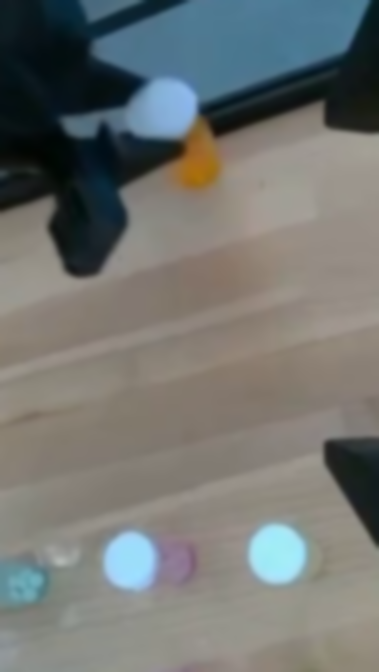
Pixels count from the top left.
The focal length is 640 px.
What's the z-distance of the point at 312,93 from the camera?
0.489 m or so.
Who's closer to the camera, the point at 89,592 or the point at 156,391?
The point at 89,592 is closer to the camera.
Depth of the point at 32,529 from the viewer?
Maybe 0.457 m.
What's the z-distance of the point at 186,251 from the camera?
0.492 m or so.
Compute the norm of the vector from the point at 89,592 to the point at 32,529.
About 0.095 m, straight-line.
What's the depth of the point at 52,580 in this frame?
0.390 m or so.
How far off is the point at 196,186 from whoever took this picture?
The depth is 0.503 m.
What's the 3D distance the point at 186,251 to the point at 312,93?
About 0.155 m apart.
